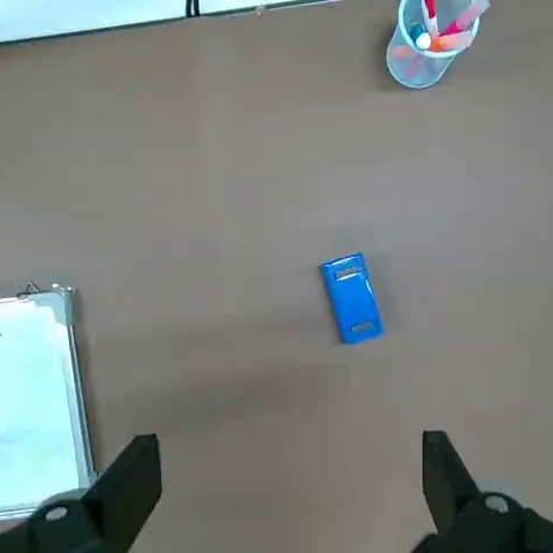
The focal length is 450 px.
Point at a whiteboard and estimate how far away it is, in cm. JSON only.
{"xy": [20, 444], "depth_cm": 58.9}
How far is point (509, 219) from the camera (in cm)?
59.1
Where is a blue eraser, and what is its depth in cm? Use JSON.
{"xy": [345, 273], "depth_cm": 56.2}
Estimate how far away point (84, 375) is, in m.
0.597
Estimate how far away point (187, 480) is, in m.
0.602
